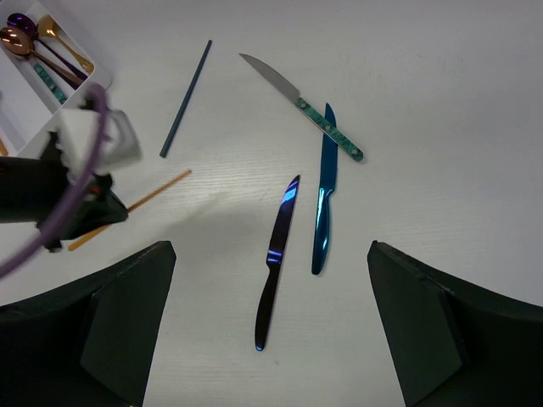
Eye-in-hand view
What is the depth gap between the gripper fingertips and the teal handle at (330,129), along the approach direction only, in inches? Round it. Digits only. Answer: 10
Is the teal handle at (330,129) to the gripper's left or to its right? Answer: right
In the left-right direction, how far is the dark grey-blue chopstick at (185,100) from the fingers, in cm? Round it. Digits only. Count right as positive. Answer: -12
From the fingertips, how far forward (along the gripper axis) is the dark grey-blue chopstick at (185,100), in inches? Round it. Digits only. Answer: 13
